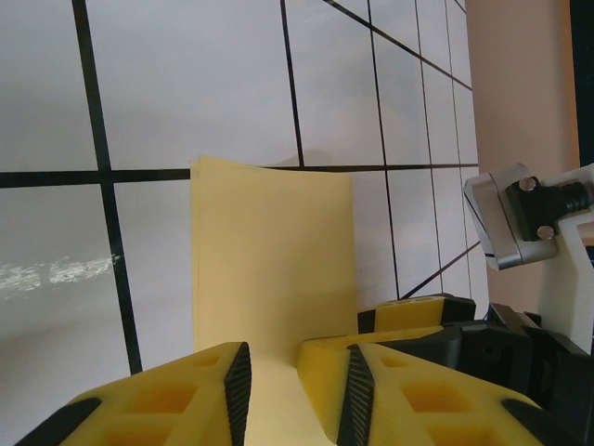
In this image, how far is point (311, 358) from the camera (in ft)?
0.518

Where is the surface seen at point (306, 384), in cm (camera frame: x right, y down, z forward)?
(0.5, 6.9, 15.9)

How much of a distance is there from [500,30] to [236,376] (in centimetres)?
62.6

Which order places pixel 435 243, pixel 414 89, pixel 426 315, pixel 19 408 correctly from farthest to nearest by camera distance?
pixel 435 243 > pixel 414 89 > pixel 426 315 > pixel 19 408

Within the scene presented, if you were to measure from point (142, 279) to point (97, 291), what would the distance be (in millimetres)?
14

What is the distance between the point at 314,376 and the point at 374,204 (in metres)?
0.134

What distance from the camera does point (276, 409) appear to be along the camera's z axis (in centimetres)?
16.4

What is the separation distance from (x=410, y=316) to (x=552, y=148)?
0.446 meters

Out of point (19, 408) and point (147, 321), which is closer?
point (19, 408)

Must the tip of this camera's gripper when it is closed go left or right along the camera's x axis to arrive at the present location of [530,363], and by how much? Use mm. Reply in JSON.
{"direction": "right", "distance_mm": 78}

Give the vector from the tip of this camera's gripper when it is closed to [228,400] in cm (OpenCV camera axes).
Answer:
(-1.5, 0.2, -1.9)

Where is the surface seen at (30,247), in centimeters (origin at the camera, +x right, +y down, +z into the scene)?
(-7.0, 0.6, 9.6)

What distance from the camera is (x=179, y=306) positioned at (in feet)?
0.428

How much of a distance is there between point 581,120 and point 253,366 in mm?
554

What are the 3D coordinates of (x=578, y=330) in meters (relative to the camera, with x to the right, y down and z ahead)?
(0.105, 0.039, 0.134)

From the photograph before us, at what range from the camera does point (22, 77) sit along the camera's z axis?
0.097 m

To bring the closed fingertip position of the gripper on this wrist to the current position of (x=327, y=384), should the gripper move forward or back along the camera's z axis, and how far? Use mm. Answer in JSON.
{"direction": "forward", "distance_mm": 46}

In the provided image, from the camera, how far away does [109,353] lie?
111 mm

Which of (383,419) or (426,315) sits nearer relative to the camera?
(383,419)

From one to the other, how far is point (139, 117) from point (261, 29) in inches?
3.24

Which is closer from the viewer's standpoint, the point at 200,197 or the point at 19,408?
the point at 19,408

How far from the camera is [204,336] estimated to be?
137 mm

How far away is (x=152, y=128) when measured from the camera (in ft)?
0.411

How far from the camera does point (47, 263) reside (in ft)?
0.325

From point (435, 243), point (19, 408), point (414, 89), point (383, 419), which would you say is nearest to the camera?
point (383, 419)

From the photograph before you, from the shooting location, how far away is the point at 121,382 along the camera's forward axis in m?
0.071

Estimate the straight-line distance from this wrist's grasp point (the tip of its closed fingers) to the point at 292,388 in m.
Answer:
0.090
